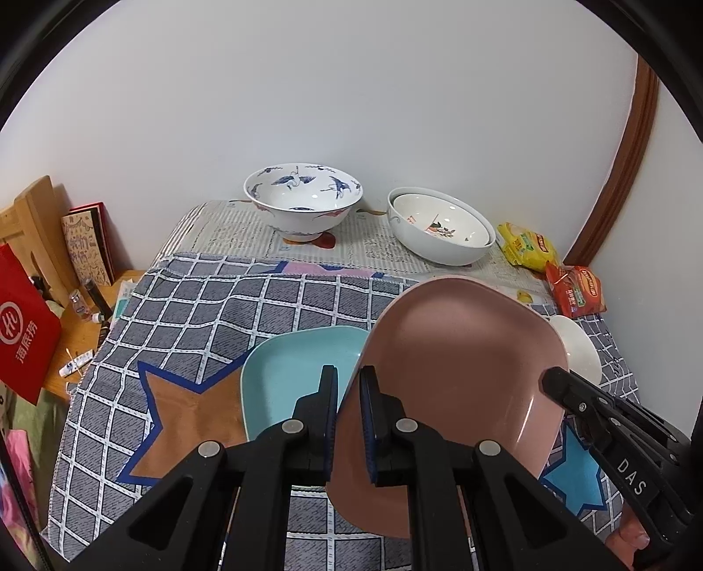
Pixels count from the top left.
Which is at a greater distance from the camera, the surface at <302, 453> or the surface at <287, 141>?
surface at <287, 141>
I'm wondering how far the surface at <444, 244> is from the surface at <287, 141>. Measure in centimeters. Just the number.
32.3
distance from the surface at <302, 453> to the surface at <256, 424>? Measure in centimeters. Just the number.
15.4
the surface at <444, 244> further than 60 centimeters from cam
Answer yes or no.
no
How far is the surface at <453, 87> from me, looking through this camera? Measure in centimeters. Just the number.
33.7
